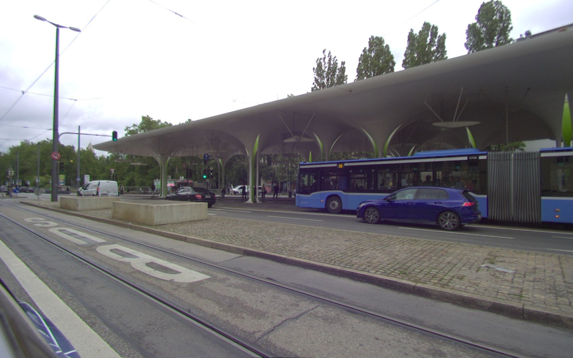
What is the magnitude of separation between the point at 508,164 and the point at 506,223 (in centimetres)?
378

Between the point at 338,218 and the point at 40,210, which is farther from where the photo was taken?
the point at 40,210

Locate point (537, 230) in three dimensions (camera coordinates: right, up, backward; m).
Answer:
(8.51, -1.69, -9.90)

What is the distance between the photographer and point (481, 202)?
9233mm

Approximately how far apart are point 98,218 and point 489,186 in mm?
14257

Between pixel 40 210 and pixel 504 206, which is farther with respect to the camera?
pixel 40 210

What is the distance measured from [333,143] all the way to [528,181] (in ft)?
52.4

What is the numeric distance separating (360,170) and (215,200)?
928 centimetres

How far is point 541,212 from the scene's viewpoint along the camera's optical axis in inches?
417

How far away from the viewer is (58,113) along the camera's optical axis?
2437 cm

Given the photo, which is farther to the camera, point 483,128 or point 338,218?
point 483,128

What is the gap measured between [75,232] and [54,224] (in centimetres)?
288

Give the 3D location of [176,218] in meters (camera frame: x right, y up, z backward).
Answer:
(-3.62, -1.34, -10.18)

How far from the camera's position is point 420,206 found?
33.6ft

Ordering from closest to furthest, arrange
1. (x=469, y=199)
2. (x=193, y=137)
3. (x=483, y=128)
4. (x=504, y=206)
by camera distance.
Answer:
(x=504, y=206) < (x=469, y=199) < (x=483, y=128) < (x=193, y=137)

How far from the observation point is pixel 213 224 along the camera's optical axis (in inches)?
384

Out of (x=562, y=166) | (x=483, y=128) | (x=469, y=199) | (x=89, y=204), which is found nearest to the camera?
(x=469, y=199)

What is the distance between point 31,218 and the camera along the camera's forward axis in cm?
1308

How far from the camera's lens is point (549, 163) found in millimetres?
10581

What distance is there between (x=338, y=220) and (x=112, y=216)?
9275 millimetres

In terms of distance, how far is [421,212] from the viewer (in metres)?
10.3

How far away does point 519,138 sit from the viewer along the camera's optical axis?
31181 millimetres

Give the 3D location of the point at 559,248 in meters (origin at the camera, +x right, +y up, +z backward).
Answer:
(6.16, -1.53, -6.61)
